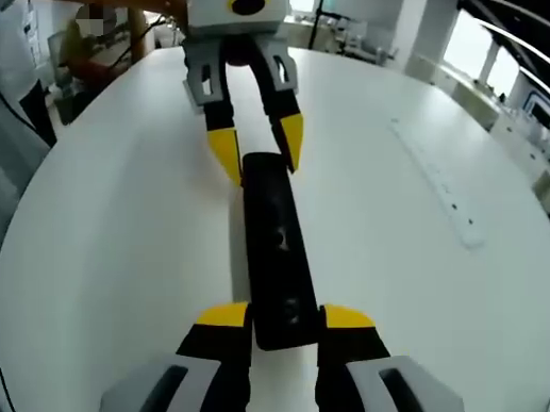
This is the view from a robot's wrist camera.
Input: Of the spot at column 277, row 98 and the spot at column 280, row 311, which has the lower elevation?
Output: The spot at column 280, row 311.
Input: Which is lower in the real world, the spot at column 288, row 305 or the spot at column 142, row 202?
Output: The spot at column 142, row 202.
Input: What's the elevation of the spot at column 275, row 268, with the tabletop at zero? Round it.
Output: 4 centimeters.
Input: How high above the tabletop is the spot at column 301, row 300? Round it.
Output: 4 centimeters.
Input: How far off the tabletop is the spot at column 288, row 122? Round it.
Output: 7 centimeters.
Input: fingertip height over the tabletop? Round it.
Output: 3 centimeters.
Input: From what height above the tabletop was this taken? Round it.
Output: 16 centimeters.
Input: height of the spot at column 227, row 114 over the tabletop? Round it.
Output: 7 centimeters.
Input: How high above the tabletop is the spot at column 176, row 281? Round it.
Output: 0 centimeters.
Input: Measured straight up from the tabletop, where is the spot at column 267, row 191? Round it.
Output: 5 centimeters.
